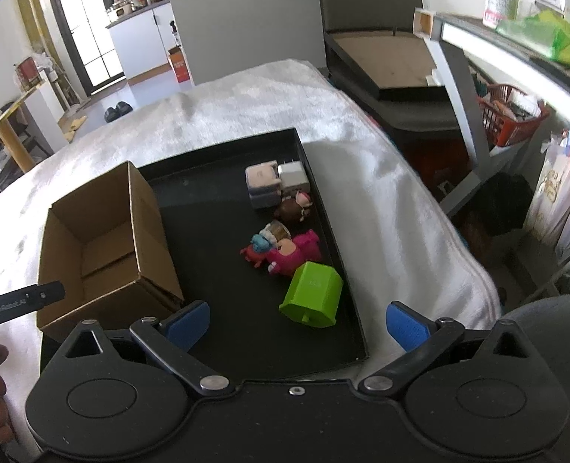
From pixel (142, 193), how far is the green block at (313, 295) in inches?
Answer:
9.0
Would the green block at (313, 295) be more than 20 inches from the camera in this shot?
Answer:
no
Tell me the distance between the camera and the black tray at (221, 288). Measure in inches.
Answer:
11.5
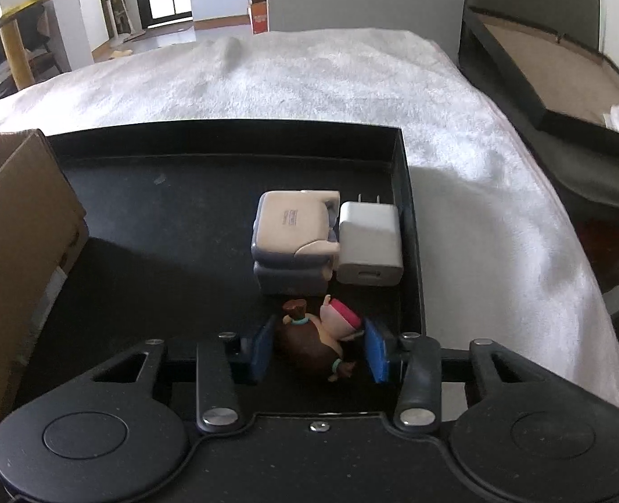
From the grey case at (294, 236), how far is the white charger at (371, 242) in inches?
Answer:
1.8
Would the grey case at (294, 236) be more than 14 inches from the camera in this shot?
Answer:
no
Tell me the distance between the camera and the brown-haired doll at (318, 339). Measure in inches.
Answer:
4.8
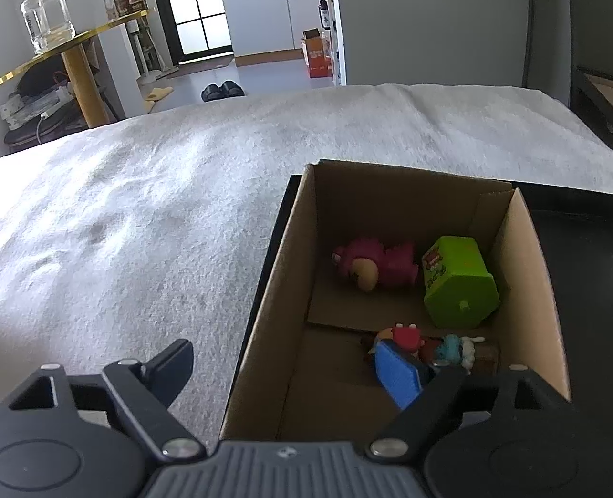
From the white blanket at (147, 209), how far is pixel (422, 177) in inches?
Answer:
12.6
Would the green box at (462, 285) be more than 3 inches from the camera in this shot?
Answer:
yes
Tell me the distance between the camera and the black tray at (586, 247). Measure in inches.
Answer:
10.9
